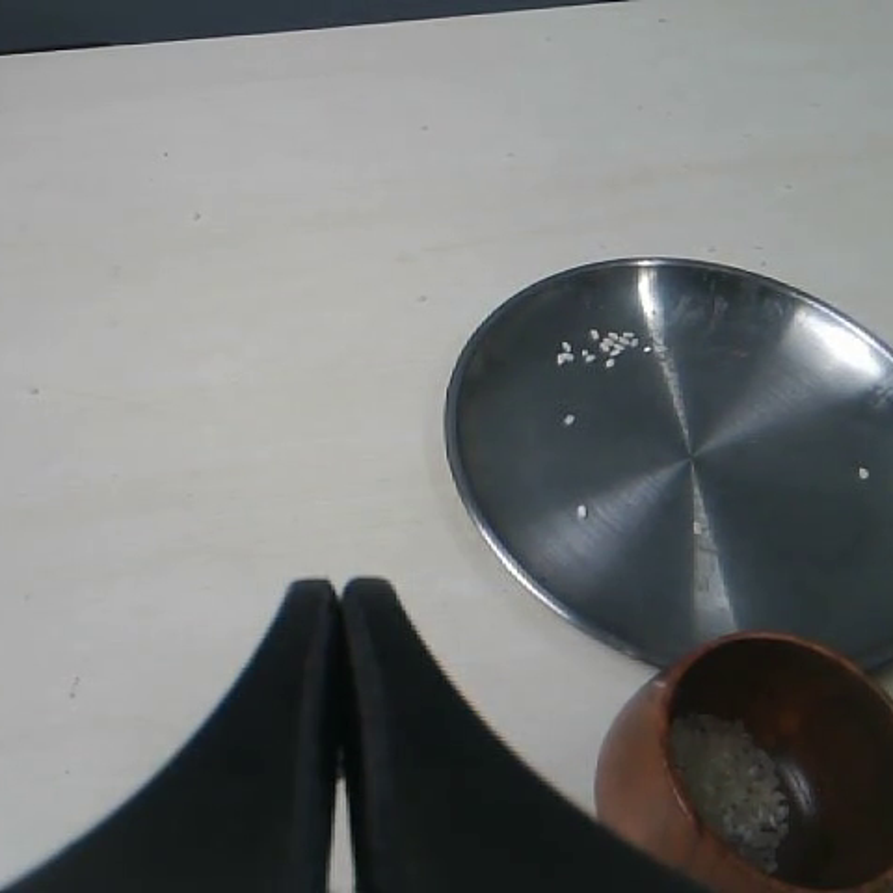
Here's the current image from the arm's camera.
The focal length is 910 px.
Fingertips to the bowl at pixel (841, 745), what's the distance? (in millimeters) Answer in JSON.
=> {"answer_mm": 207}
